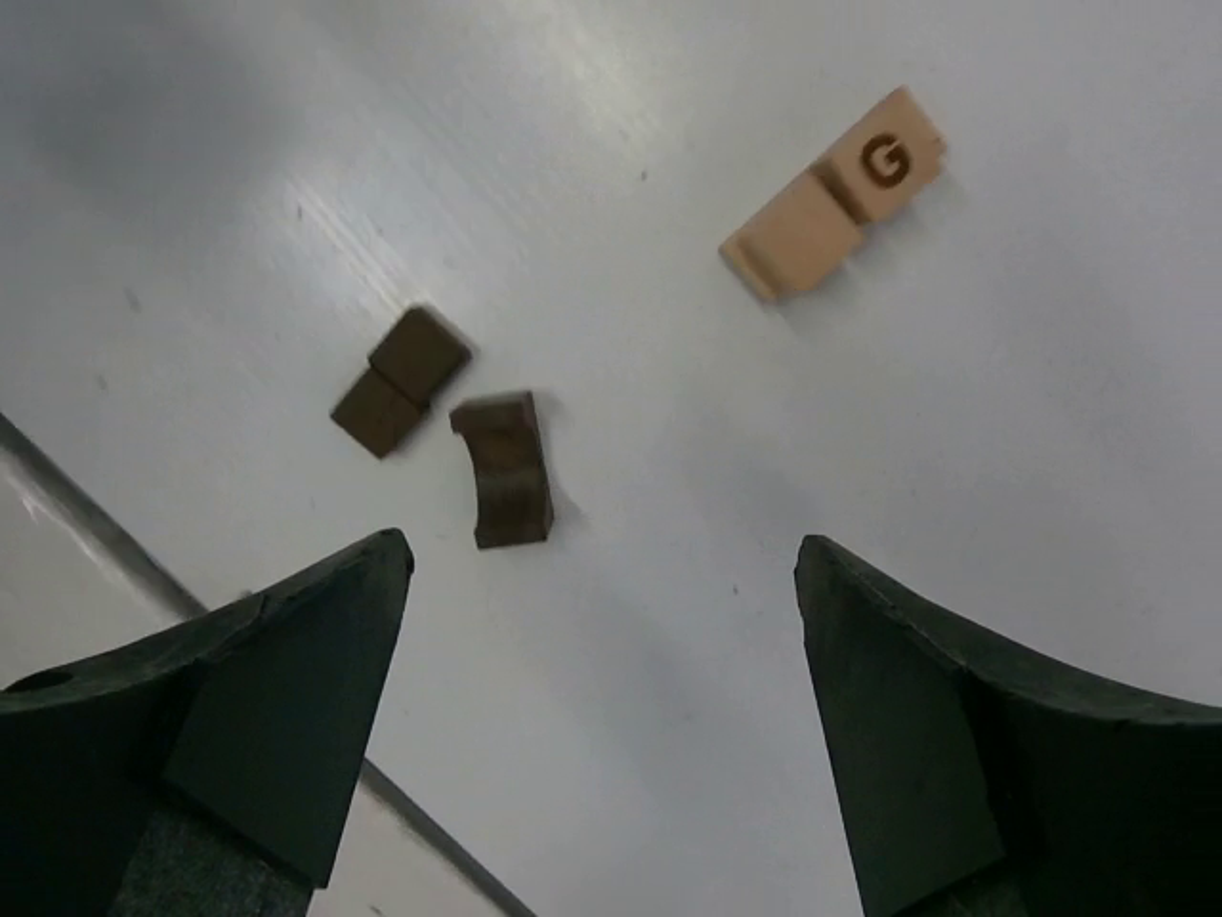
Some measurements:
Query: From the camera's viewpoint, on which side of the dark brown double block seen at (422, 354) is the longer tan block seen at (783, 253) not located: left or right?
Result: left
Query: If the camera had to dodge the dark brown double block seen at (422, 354), which way should it dodge, right or left?
Result: right
